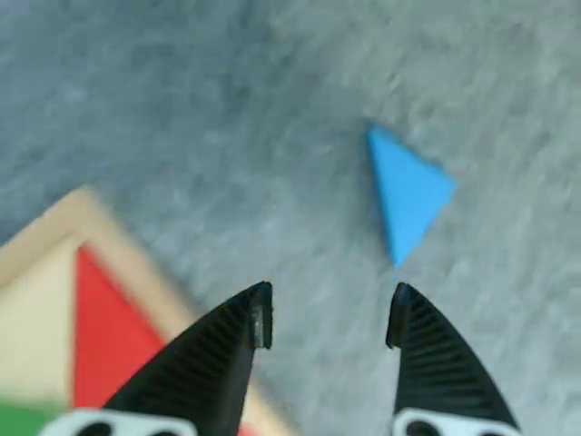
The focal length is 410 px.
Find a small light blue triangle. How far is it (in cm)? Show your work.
Pixel: (409, 191)
Edges: (377, 197), (454, 182)
Size in pixels = sqrt((454 - 377)^2 + (197 - 182)^2) = 78 px
Real size ≈ 2.6 cm
Distance = focal length * real size / size in pixels = 410 * 2.6 / 78 = 13.7 cm
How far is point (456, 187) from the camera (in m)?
0.15
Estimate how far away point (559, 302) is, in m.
0.15
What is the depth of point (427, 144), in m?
0.14
